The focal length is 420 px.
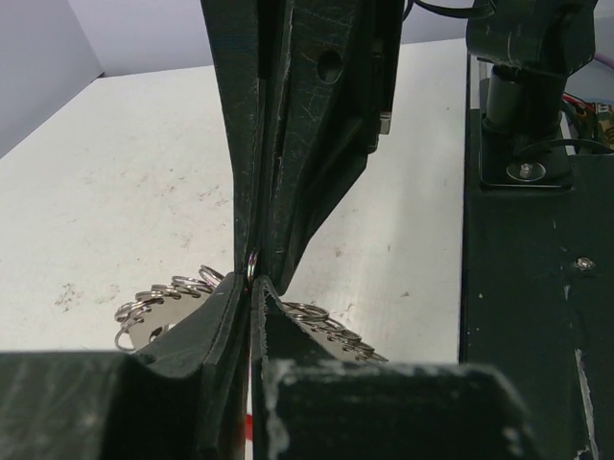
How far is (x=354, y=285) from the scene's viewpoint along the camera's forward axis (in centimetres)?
34.0

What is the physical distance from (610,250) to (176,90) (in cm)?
63.4

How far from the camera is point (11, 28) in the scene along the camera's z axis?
674 mm

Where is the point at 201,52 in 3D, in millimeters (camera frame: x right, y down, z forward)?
(-205, -346, 792)

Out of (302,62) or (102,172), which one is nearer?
(302,62)

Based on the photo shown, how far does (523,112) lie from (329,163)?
318mm

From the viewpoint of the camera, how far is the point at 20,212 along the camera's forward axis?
0.510 meters

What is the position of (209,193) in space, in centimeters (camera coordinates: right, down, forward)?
(-11.1, -4.2, 46.5)

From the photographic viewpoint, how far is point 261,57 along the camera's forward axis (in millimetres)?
137

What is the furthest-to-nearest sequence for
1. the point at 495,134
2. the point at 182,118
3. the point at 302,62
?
the point at 182,118 > the point at 495,134 > the point at 302,62

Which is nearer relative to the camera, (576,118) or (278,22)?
(278,22)

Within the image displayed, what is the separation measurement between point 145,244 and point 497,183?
0.343 m

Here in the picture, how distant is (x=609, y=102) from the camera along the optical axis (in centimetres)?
45.7

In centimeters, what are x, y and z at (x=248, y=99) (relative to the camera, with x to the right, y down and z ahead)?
(-2.0, -4.5, 14.1)

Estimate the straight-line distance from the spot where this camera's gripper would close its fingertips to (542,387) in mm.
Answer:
211

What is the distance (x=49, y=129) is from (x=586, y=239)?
770 mm

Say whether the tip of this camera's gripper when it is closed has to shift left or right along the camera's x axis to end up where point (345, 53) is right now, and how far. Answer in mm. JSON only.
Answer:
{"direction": "right", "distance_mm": 32}

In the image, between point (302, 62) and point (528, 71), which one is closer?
point (302, 62)

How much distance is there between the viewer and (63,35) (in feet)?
2.550

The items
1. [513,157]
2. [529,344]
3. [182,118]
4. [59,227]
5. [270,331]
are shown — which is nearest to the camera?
[270,331]

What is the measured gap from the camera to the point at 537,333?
286 millimetres

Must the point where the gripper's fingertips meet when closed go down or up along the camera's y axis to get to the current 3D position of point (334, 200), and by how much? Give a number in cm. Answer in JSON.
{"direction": "up", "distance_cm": 3.1}

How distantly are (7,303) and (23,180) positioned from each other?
0.853 feet

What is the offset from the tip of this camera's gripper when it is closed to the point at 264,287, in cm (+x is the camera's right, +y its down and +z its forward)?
(0.8, -0.2, -2.5)

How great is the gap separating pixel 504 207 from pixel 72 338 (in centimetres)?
39.2

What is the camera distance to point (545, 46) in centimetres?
33.8

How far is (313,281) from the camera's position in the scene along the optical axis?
349mm
